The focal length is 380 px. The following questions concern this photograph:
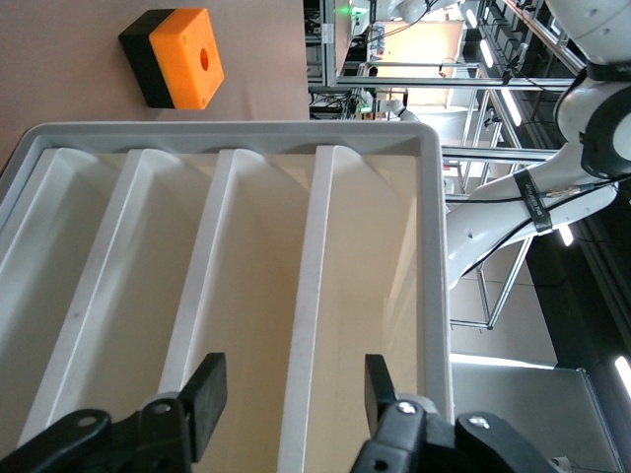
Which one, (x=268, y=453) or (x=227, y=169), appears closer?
(x=268, y=453)

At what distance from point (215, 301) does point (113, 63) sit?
0.272 metres

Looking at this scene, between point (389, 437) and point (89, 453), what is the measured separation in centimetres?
7.8

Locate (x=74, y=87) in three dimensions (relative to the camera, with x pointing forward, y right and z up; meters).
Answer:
(0.312, -0.201, 0.127)

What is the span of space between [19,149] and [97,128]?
0.183ft

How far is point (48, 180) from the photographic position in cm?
26.8

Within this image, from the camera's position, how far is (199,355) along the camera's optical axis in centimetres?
21.0

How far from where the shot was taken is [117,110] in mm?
365

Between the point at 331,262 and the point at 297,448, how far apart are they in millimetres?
106

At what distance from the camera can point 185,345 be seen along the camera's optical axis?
0.666 feet

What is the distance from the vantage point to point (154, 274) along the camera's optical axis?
0.857ft

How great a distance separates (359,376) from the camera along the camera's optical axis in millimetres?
216

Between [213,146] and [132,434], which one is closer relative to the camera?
[132,434]

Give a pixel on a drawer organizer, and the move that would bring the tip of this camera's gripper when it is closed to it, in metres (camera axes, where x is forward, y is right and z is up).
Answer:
(306, 325), offset (0.035, 0.004, 0.018)

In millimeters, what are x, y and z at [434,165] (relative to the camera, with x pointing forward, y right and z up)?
(231, 70, 46)

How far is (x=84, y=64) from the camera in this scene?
0.321 m

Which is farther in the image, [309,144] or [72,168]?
[72,168]

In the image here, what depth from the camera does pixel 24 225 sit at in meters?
0.252
